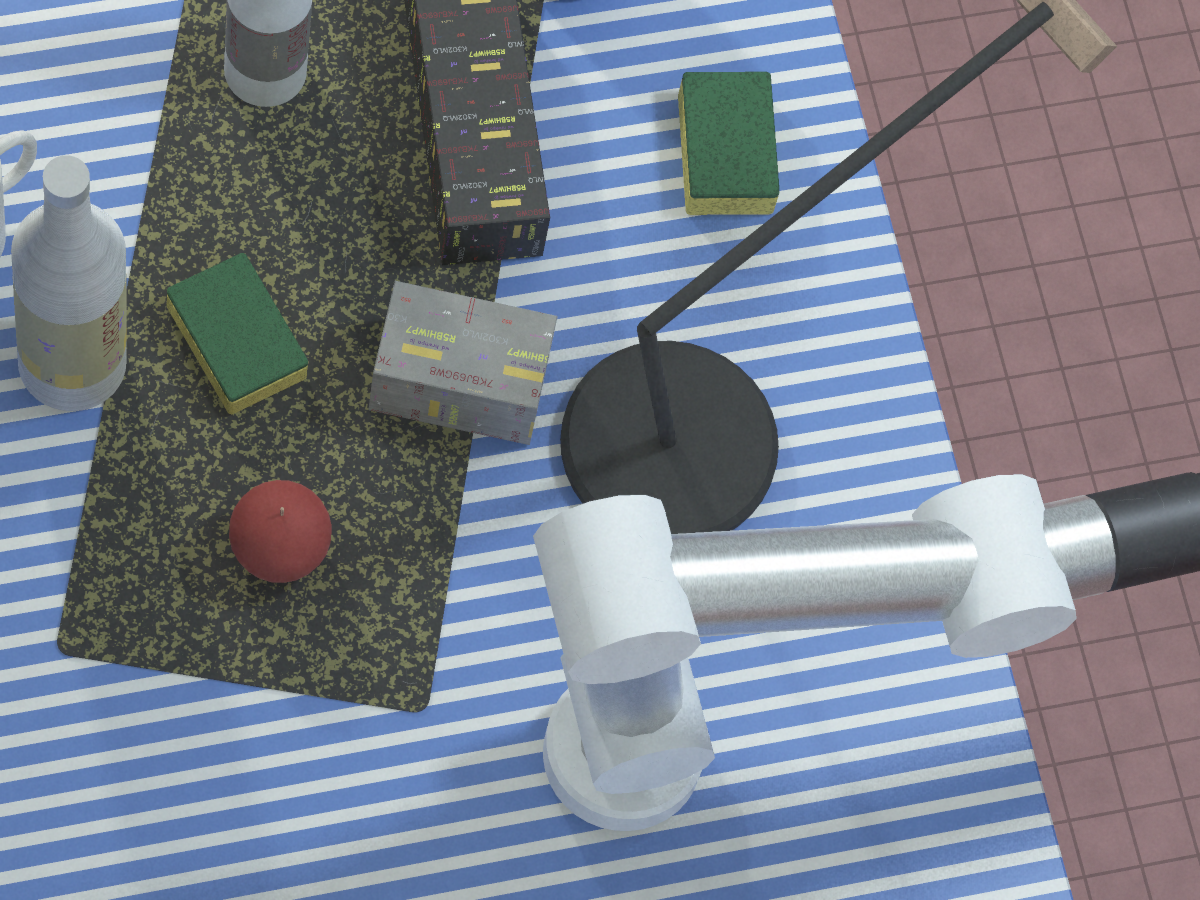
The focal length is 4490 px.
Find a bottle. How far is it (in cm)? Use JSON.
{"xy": [69, 294], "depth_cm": 296.9}
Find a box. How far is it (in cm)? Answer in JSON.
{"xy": [461, 362], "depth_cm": 311.5}
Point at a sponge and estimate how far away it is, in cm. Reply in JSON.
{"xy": [728, 143], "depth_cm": 323.8}
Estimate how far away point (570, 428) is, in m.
3.160
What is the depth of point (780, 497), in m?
3.175
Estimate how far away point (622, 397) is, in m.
3.173
